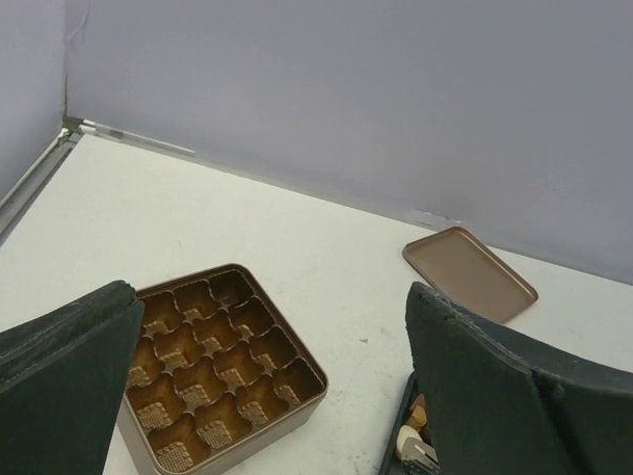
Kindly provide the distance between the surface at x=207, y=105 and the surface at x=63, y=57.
approx. 221 mm
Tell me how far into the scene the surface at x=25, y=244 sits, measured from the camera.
approx. 500 mm
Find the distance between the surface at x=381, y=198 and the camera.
approx. 834 mm
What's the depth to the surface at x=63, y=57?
approx. 644 mm
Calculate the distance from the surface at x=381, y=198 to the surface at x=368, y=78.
approx. 228 mm
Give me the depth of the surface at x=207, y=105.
approx. 707 mm
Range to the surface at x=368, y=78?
approx. 684 mm
